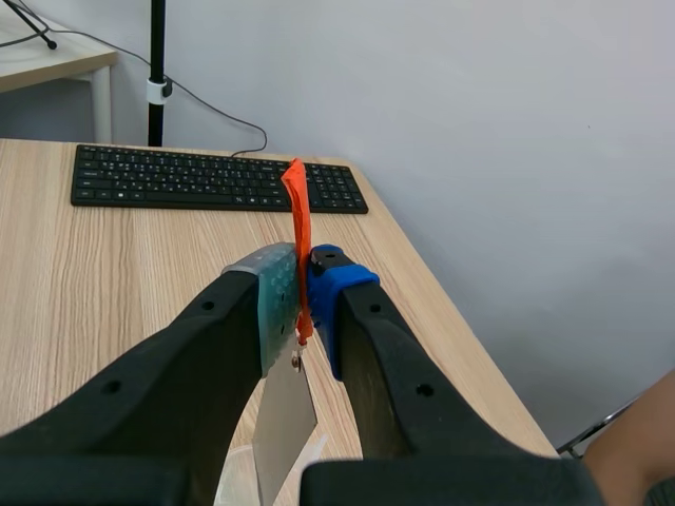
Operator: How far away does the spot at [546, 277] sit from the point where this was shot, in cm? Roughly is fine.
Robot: 79 centimetres.
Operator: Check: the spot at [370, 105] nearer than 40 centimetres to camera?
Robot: No.
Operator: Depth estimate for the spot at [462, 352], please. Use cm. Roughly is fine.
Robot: 52 centimetres.
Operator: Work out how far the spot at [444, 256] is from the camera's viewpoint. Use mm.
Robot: 841 millimetres.
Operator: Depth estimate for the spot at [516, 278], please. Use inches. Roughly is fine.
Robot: 32 inches.
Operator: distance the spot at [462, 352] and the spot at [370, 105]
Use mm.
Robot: 449 millimetres.
